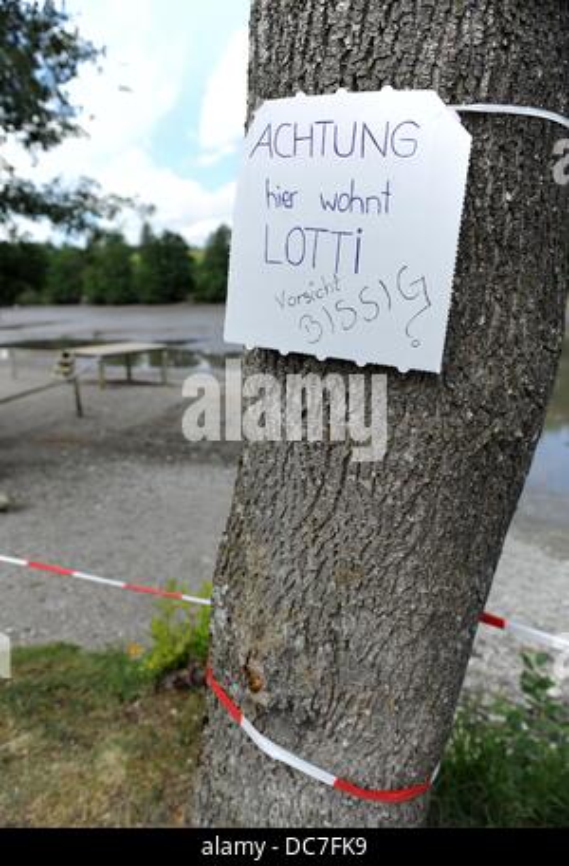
Question: Range to the red and white barrier tape at (308,766)? Measure in centimeters.
Answer: 116.4 cm

Question: Does the white paper sign at (348,228) surpass 16 cm in width? Reply YES or NO.
Answer: YES

Question: How far does the white paper sign at (348,228) sit from the red and white barrier tape at (308,766)? Measure in centimeters.
Answer: 64.9 cm

